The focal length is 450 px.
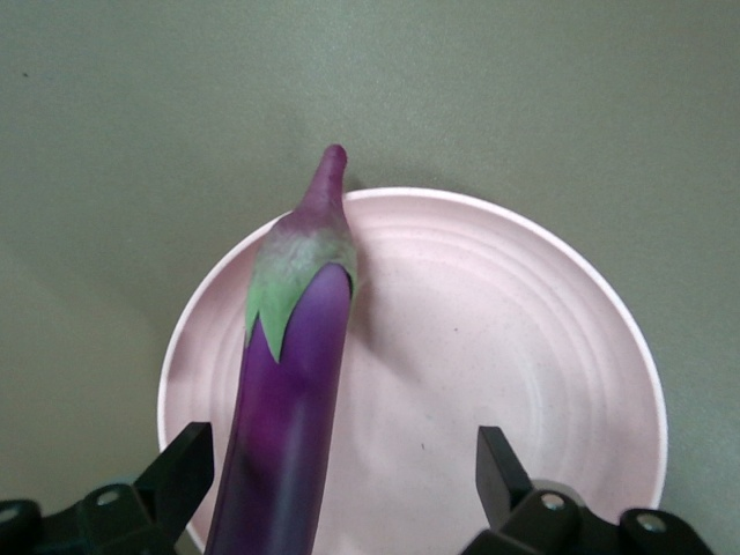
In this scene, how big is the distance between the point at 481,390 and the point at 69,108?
219 millimetres

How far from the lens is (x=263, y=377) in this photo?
5.69 inches

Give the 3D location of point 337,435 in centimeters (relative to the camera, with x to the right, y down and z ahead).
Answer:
(-1.6, 6.8, 19.9)

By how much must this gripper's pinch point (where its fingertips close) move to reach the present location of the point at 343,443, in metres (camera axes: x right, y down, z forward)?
(-0.003, 0.009, 0.034)

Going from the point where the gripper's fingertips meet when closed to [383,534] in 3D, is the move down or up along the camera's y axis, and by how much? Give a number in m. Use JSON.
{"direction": "down", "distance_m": 0.052}

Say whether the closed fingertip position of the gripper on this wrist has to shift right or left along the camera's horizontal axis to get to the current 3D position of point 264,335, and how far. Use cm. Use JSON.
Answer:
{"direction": "left", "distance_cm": 2.5}

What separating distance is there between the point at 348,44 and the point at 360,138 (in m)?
0.037

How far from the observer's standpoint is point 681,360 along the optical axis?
184 mm

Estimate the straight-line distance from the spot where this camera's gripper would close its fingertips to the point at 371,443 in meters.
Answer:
0.035

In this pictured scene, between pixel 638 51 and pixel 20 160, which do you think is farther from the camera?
pixel 20 160

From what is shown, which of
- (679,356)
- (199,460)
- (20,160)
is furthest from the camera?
(20,160)

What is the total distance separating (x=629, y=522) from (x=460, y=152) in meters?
0.137

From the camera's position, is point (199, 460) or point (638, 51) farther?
point (638, 51)

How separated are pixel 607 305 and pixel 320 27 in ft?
0.510

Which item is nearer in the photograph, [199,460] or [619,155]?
[199,460]

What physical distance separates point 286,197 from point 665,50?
15.9 cm

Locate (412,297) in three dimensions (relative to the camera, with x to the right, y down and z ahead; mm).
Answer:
(16, 6, 187)

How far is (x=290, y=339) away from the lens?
5.61 inches

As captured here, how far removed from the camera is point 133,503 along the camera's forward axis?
102 millimetres

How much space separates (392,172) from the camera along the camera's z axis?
18.6cm

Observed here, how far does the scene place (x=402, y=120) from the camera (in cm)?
18.3

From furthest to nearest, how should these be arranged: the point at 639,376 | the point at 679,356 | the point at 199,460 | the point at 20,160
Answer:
the point at 20,160 > the point at 679,356 > the point at 639,376 > the point at 199,460

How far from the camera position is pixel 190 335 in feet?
0.590

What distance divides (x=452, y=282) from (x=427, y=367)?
3.8cm

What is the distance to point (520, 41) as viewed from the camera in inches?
6.85

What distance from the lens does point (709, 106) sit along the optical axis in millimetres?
170

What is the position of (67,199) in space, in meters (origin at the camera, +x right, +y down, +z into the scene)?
(-0.141, -0.038, 0.204)
